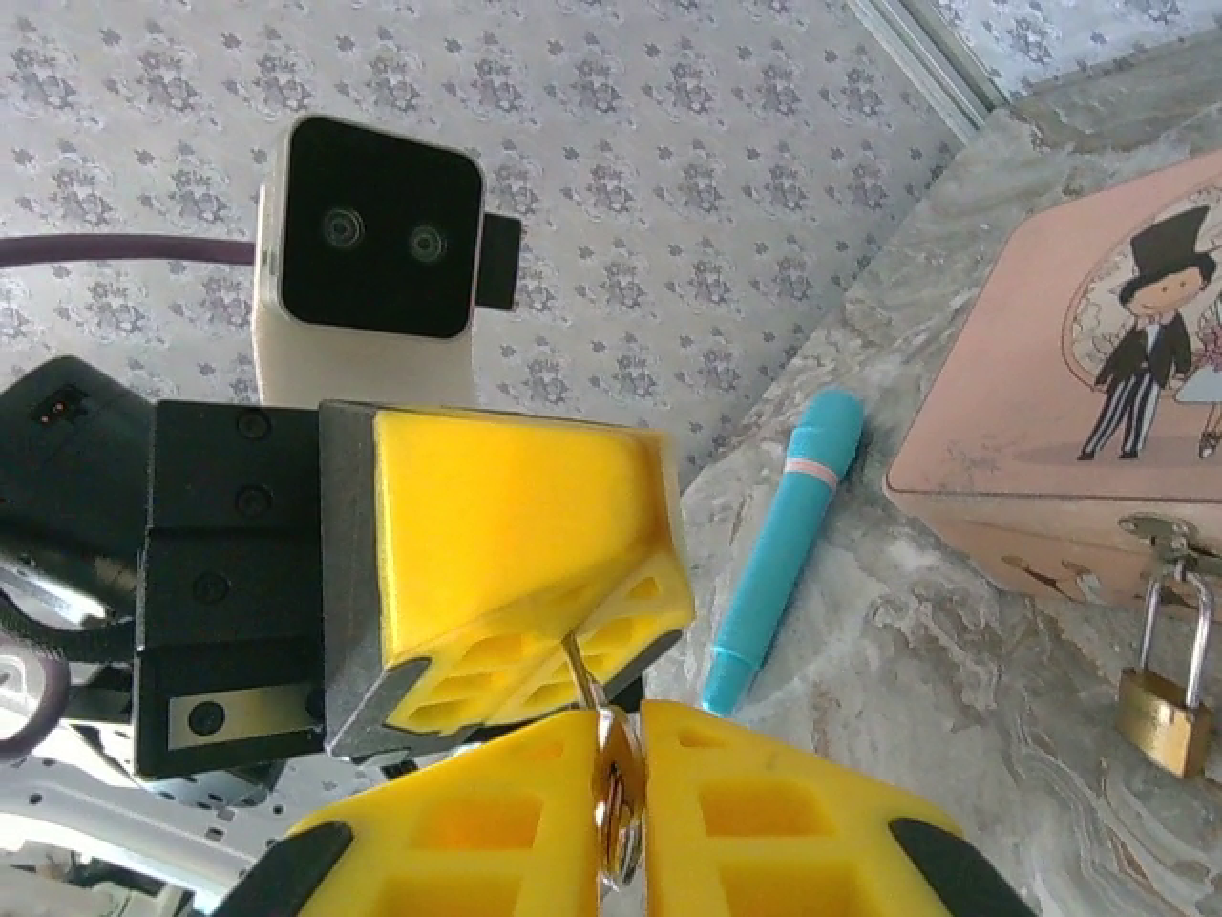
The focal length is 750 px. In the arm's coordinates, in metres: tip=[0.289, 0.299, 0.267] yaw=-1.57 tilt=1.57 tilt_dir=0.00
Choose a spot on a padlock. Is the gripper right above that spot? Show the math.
Padlock: at (1165, 717)
Going straight down, the gripper lands at: (622, 741)
Offset right in the image ≈ 0.043 m
Offset up in the image ≈ 0.122 m
Image right, in the arm's axes = (cos(yaw), sin(yaw)) = (cos(-1.57), sin(-1.57)) = (0.001, -1.000)
Image up, in the arm's axes = (-sin(yaw), cos(yaw)) = (1.000, 0.001)
Move = offset right * image right + offset up * image up = 0.043 * (0.001, -1.000) + 0.122 * (1.000, 0.001) = (0.122, -0.043) m
New position = tip + move = (0.289, 0.299) + (0.122, -0.043) = (0.411, 0.256) m
Length of the move = sqrt(0.122^2 + (-0.043)^2) = 0.129 m
Lined up (within 0.02 m)? 0.129 >= 0.02, so no
